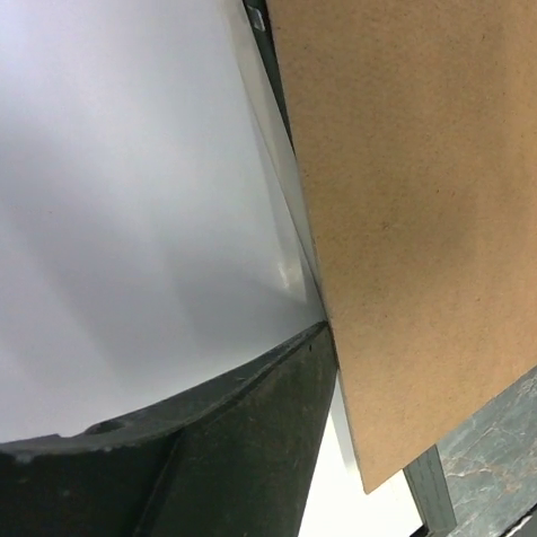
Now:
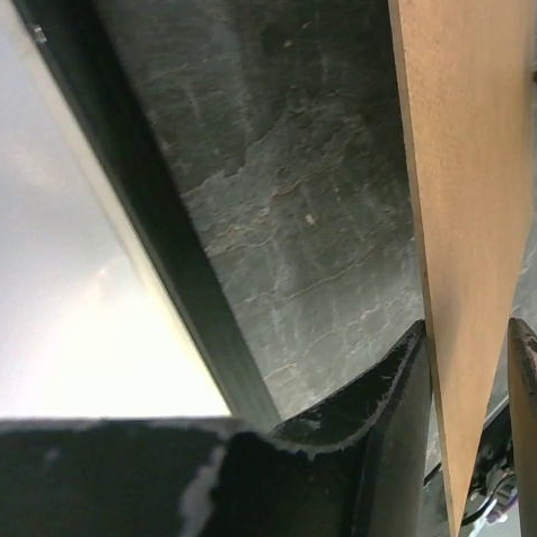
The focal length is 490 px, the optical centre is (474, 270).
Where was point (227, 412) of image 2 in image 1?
hidden
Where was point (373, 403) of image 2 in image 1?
on the gripper
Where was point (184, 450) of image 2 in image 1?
on the gripper
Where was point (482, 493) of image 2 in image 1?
out of view
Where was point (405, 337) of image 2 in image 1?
on the gripper
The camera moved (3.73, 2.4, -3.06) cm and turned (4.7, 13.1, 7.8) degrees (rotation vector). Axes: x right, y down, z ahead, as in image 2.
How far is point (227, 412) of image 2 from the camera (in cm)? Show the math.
Match in image 1: hidden, so can't triangulate
Depth by eye ≈ 20.7 cm
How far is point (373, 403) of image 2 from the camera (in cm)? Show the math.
Match in image 1: it moves with the camera, so can't triangulate
Depth by eye ≈ 8.4 cm
